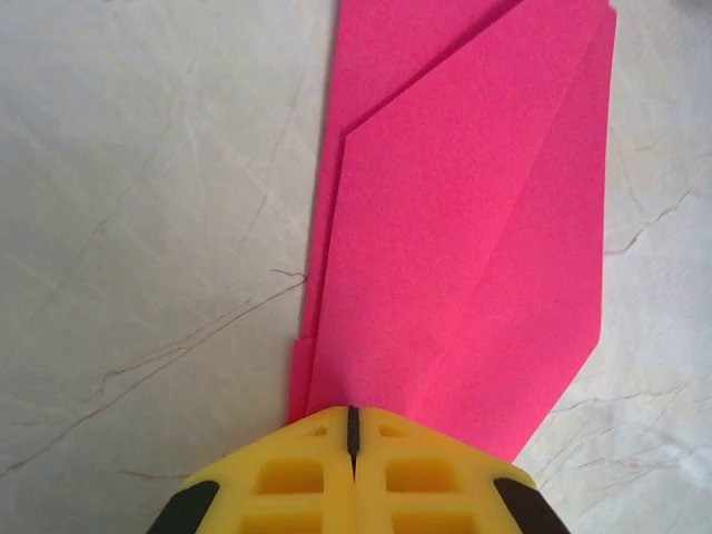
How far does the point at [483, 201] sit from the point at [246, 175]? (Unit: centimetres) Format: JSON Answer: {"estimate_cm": 6.0}
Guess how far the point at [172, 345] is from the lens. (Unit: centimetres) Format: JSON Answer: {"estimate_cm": 7.4}
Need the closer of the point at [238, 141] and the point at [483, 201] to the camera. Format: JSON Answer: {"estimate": "point at [238, 141]"}
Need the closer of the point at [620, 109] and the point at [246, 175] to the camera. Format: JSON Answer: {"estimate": "point at [246, 175]"}
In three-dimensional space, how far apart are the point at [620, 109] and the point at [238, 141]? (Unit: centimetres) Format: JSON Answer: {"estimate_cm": 12.6}
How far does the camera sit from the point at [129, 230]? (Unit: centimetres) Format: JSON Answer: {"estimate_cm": 6.9}
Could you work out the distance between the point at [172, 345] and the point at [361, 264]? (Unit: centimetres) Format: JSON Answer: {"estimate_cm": 3.9}
